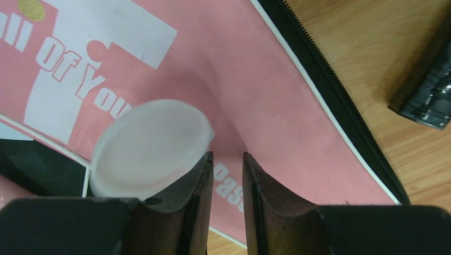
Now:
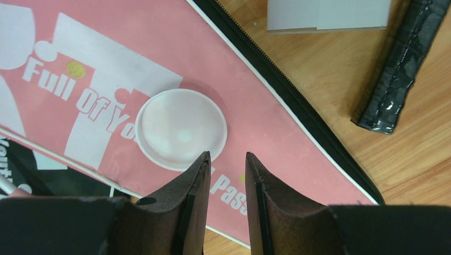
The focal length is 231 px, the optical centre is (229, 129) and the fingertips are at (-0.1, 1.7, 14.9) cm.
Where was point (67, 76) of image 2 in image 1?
[20, 17]
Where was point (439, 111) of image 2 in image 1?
out of view
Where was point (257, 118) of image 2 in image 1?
[270, 95]
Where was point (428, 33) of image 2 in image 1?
out of view
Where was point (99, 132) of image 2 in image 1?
[67, 97]
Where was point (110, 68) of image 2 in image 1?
[79, 10]
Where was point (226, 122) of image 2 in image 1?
[228, 96]
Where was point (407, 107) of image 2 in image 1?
out of view
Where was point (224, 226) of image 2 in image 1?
[220, 223]
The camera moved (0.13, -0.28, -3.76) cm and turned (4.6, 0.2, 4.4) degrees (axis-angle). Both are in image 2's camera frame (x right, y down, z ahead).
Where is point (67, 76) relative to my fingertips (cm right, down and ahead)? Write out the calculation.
Match in image 1: (20, 17)
Lens distortion: small
Without the rotation = (20, 17) rotated by (-4.6, -0.2, -4.4) degrees = (18, 54)
Disparity in x = 18 - 67 = -49 px
Pixels from centre = 18 - 229 = -211 px
Depth = (focal length * move right - pixels from centre * move ahead) / disparity = (231 * 0.13 - (-211) * (-3.76)) / (-49) = (30.03 - 793.36) / (-49) = -763.33 / (-49) = 15.6 cm
Right of the camera ~ -11.1 cm
Down from the camera ~ -3.6 cm
From the fingertips = (right, down, depth) - fingertips = (-11.1, -3.6, 15.6) - (-0.1, 1.7, 14.9) = (-11.0, -5.3, 0.7) cm
Would the fingertips close on that exact spot? no
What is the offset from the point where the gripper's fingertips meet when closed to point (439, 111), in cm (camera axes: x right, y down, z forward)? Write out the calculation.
Match in image 1: out of view, so can't triangulate
Estimated depth ~ 18.3 cm
Right of the camera ~ 16.9 cm
Down from the camera ~ -1.4 cm
From the fingertips = (right, down, depth) - fingertips = (16.9, -1.4, 18.3) - (-0.1, 1.7, 14.9) = (17.0, -3.1, 3.4) cm
Would the fingertips close on that exact spot? no
